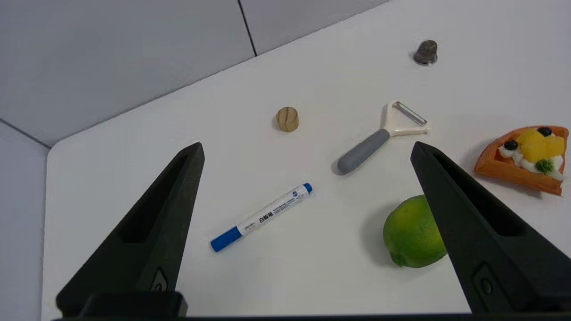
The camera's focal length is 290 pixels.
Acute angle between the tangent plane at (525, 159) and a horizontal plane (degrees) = 53
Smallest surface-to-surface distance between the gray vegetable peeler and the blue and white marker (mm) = 42
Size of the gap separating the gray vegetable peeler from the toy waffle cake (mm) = 74
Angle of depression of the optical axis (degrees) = 59
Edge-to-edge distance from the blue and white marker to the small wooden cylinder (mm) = 94
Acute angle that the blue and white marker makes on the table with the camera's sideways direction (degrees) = 31
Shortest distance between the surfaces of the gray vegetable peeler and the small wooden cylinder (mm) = 89
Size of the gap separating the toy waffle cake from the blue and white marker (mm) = 197
